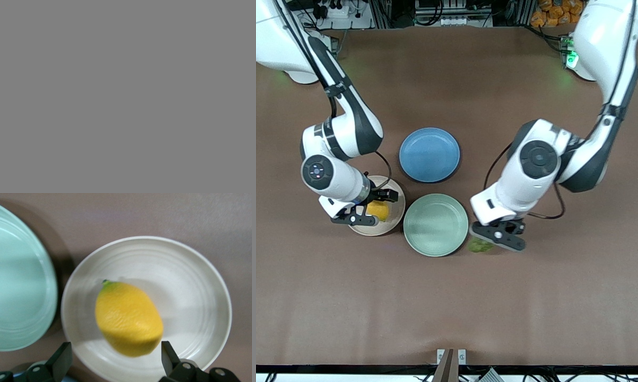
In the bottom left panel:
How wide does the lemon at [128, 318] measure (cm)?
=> 6.4
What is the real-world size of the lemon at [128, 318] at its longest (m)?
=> 0.096
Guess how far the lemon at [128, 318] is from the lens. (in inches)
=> 5.9
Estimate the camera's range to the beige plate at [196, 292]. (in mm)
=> 180
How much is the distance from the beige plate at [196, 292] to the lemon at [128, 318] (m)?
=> 0.090
